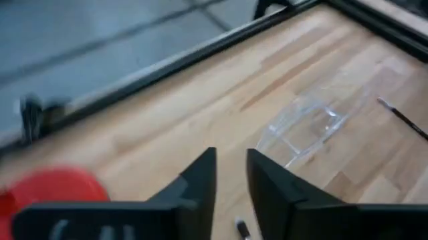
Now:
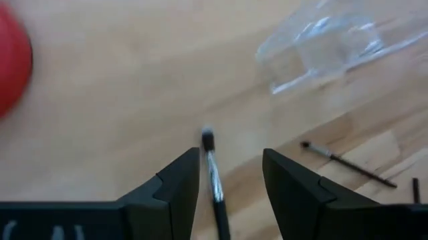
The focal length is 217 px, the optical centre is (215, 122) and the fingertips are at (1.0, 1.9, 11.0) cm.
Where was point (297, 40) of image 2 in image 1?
[279, 132]
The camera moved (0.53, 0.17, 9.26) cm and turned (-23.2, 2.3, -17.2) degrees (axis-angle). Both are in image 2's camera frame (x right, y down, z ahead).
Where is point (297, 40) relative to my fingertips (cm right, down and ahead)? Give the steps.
Same point in image 1: (279, 132)
Lens distortion: small, but the parallax is too slight for a reliable depth
Depth ≈ 26.4 cm
Right of the camera ≈ 10.1 cm
Down from the camera ≈ -10.1 cm
From the fingertips = (right, down, depth) - fingertips = (10.1, -10.1, 26.4) - (1.0, 1.9, 11.0) = (9.1, -12.0, 15.4) cm
Between the fingers? no
